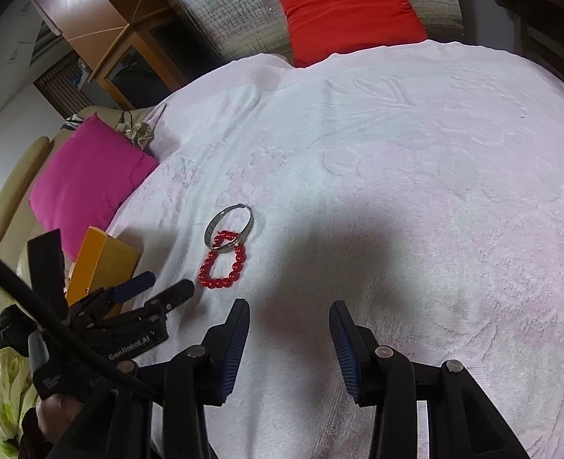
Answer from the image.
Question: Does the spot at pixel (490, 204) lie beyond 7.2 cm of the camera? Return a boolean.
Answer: True

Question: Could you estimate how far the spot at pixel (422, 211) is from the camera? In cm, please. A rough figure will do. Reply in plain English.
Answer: The depth of the spot at pixel (422, 211) is 17 cm.

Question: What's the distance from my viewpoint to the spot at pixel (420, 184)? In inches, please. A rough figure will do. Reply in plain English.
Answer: The spot at pixel (420, 184) is at a depth of 7 in.

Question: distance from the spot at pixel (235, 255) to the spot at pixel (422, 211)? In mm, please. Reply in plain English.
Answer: The estimated distance from the spot at pixel (422, 211) to the spot at pixel (235, 255) is 175 mm.

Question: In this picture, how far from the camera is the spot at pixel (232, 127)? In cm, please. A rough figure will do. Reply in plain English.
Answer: The spot at pixel (232, 127) sits 42 cm from the camera.

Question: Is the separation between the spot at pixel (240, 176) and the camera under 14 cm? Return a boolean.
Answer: False

